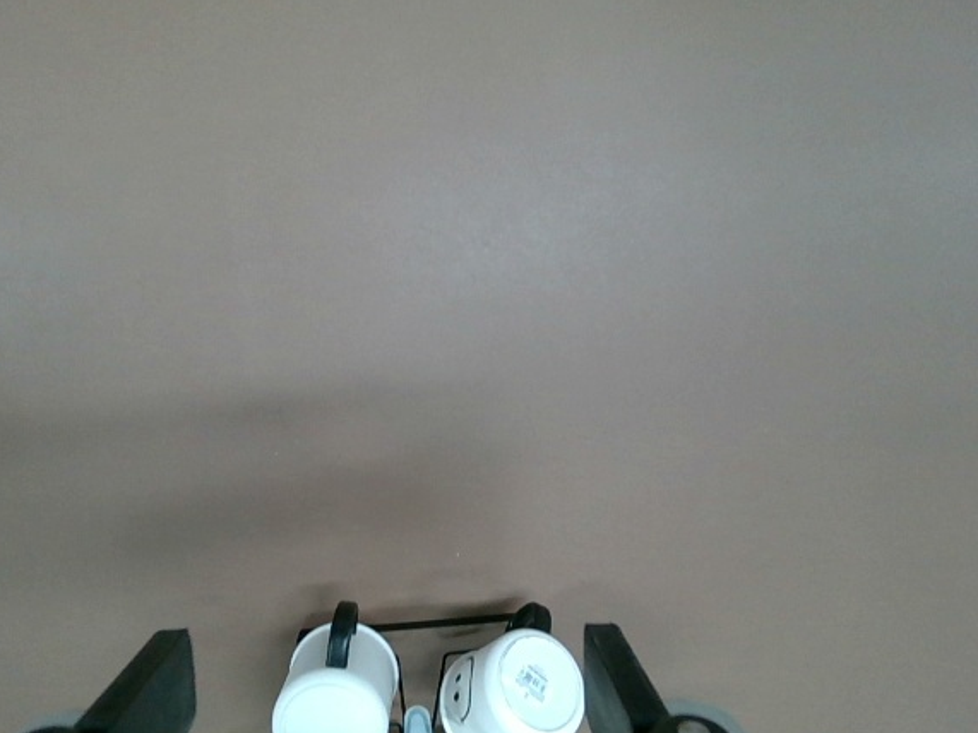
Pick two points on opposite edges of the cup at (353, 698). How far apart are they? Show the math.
True size ≈ 8.1 cm
Edges: (289, 676), (389, 711)
Size in the image = √((389 - 289)² + (711 - 676)²) = 106 px
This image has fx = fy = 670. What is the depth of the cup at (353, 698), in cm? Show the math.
Distance from the camera = focal length · true size / size in the image = 670 · 8.1 / 106 = 51.2 cm
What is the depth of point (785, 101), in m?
0.564
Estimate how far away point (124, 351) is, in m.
0.591
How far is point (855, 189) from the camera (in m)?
0.576
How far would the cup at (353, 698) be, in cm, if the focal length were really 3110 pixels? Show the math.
Distance from the camera = focal length · true size / size in the image = 3110 · 8.1 / 106 = 237.7 cm
